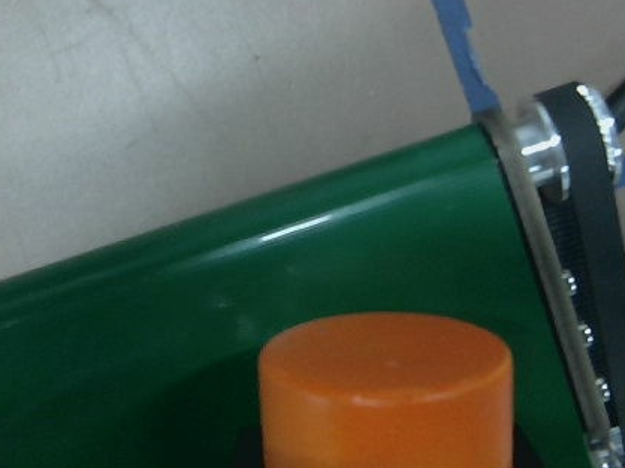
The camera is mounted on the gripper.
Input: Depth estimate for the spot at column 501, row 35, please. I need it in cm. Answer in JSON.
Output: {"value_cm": 22.3}
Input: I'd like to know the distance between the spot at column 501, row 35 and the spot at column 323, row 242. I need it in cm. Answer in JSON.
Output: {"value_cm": 10.9}
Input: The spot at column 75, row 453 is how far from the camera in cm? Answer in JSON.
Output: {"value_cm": 16.9}
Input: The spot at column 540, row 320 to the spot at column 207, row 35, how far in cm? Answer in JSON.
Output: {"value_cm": 13.9}
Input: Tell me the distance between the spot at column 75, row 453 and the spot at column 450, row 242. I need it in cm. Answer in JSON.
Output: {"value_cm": 10.3}
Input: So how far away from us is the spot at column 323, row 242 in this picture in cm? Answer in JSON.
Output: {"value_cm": 16.1}
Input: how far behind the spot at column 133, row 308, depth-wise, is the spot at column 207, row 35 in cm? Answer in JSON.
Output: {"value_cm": 6.3}
